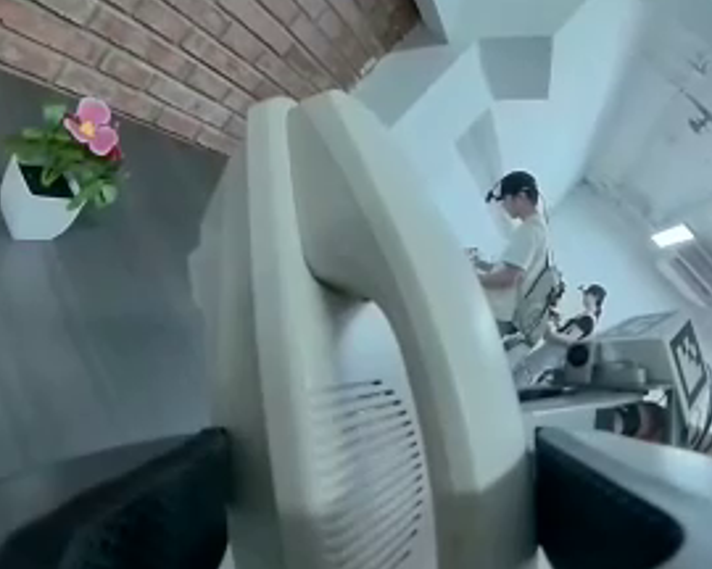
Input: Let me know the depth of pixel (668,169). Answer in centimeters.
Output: 325.9 cm
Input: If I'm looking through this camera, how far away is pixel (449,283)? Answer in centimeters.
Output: 9.4 cm
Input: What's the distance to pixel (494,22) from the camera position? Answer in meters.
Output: 0.927 m
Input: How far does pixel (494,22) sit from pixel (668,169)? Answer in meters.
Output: 3.638 m
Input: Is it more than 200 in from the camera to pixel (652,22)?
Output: no
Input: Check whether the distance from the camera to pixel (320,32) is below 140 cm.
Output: yes
